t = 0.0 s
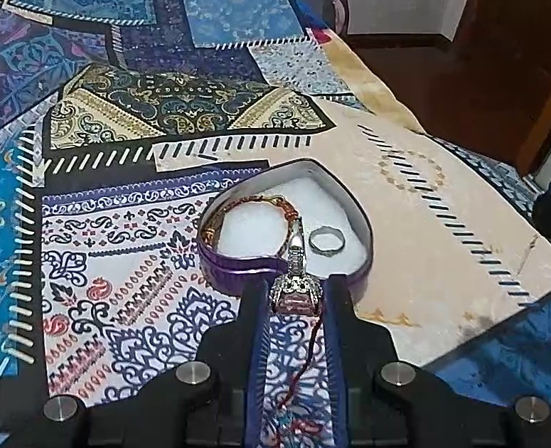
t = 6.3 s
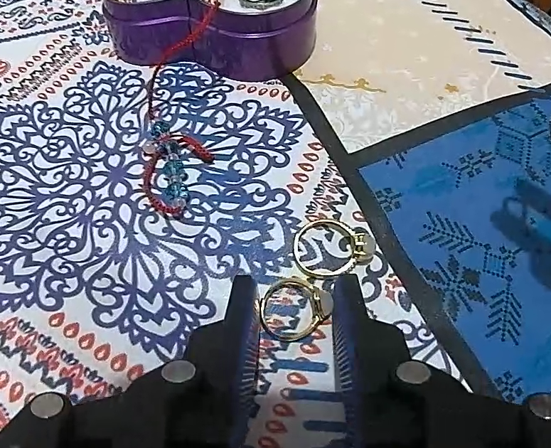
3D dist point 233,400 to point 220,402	3 mm.
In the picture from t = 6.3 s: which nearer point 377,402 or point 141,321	Point 377,402.
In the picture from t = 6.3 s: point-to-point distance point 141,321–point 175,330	10 mm.
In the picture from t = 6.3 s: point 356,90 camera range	172 mm.
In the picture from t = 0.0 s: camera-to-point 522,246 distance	276 mm.
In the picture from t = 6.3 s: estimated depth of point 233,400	79 mm.
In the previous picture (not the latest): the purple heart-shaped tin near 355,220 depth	260 mm.
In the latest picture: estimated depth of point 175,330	121 mm.
